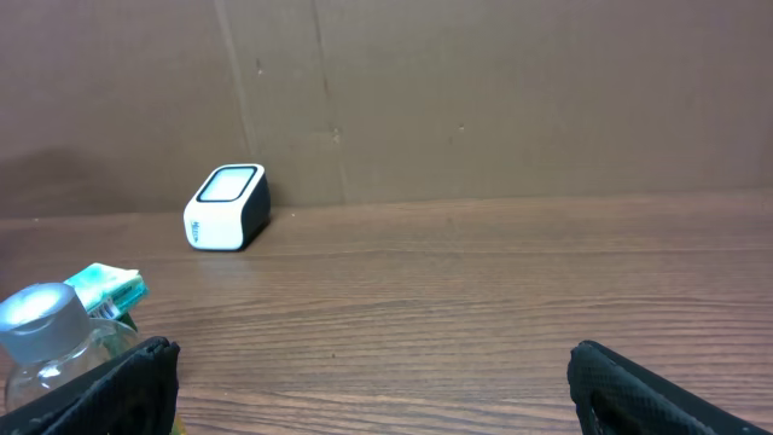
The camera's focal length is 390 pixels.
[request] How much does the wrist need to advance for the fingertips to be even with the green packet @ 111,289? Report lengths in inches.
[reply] 6.3
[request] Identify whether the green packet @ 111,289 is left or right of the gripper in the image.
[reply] left
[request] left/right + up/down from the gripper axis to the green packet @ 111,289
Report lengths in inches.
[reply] left by 7.8; down by 3.7
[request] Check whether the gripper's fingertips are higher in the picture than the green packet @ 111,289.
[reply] no
